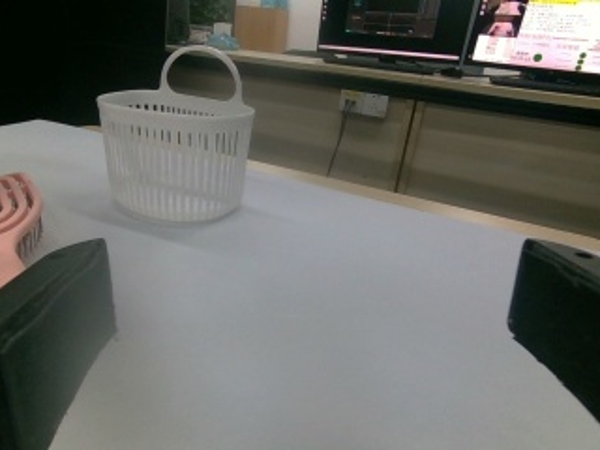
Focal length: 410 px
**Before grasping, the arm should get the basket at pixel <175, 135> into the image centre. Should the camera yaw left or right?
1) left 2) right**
1)

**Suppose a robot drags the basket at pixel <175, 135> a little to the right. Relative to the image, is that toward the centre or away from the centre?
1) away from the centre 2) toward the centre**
2)

